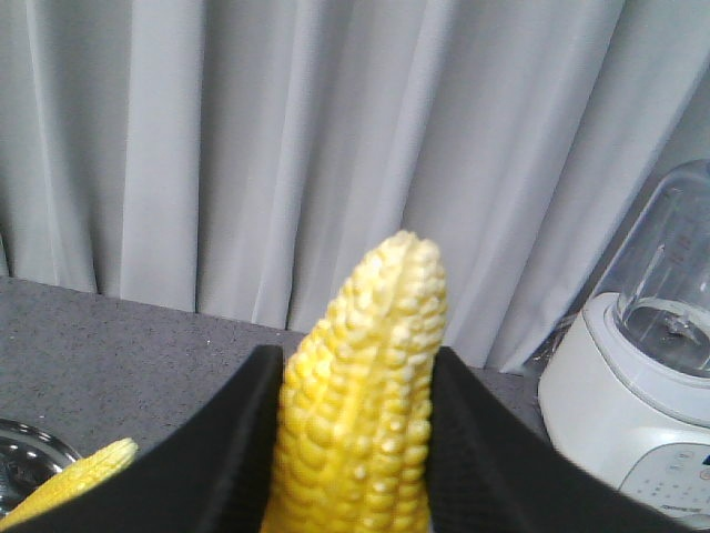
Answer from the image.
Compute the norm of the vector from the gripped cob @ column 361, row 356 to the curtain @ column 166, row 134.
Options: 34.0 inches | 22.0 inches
22.0 inches
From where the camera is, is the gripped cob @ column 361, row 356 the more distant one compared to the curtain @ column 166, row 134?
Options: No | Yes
No
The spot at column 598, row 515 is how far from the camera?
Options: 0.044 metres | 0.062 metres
0.062 metres
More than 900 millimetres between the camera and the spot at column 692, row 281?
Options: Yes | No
No
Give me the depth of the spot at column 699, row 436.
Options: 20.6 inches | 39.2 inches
20.6 inches
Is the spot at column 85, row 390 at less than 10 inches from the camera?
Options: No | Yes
No
